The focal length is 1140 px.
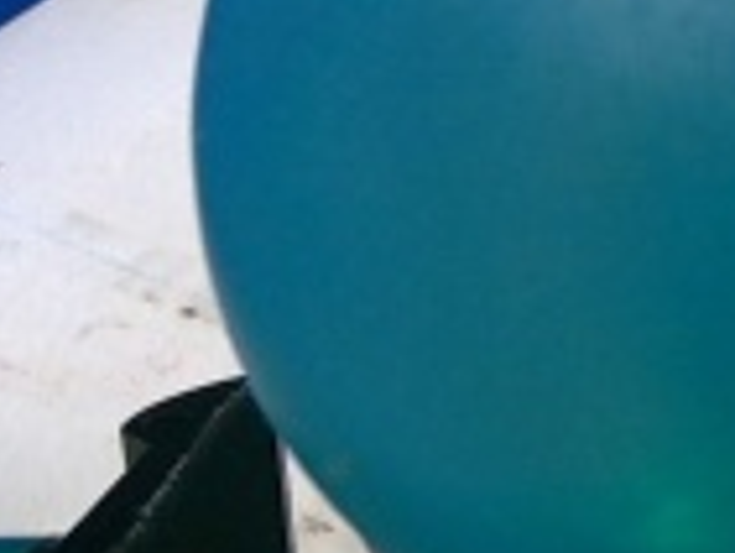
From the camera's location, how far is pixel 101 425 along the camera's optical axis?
0.263 meters

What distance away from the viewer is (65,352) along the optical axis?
0.931ft

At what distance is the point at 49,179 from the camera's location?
336 mm

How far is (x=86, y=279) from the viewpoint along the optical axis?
0.990 ft

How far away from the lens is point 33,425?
0.268 metres

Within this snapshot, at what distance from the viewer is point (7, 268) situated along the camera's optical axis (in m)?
0.311

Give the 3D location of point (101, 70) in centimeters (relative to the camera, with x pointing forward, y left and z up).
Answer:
(37.5, 7.9, 6.2)

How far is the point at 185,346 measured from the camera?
0.907 feet

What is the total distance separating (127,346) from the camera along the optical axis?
280mm

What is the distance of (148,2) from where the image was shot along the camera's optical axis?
1.316 feet
